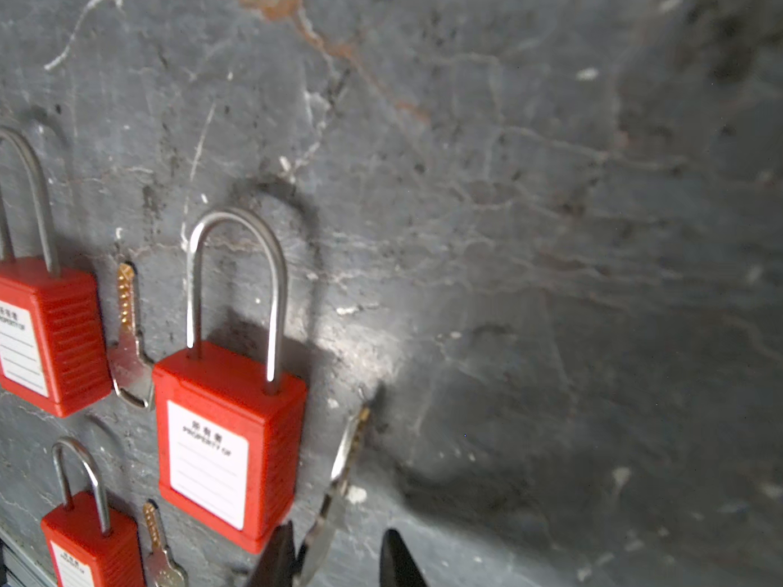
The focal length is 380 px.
Measured from the camera, the red padlock at x=229, y=442 is 9.9 cm away.
The side of the gripper that the red padlock at x=229, y=442 is on is the left.
Judging by the wrist camera, the tool tip reaches alignment with the red padlock at x=229, y=442 by moving up.
